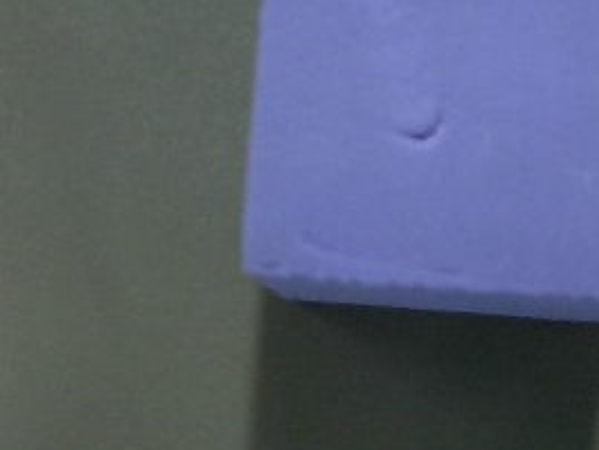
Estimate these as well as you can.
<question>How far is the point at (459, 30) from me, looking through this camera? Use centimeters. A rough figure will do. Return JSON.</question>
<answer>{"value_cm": 13}</answer>
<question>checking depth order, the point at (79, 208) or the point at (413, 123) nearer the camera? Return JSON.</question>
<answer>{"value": "point at (413, 123)"}</answer>
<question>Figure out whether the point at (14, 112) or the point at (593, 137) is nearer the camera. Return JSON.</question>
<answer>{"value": "point at (593, 137)"}</answer>
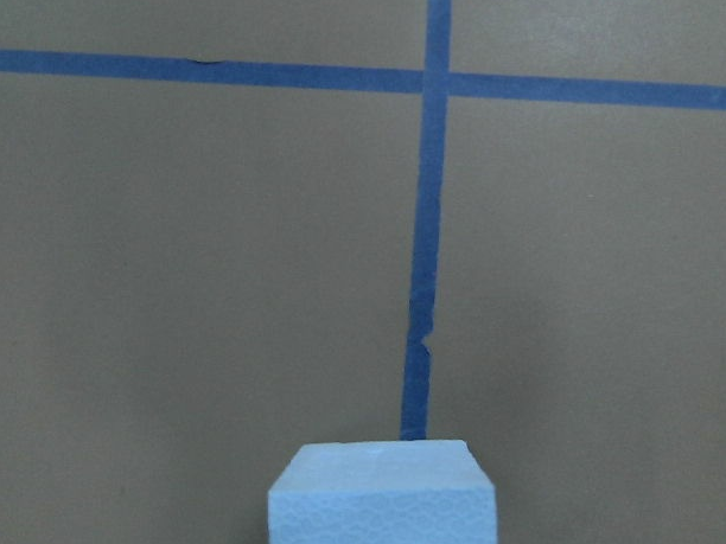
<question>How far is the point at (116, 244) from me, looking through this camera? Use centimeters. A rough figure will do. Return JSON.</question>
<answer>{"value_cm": 21}</answer>
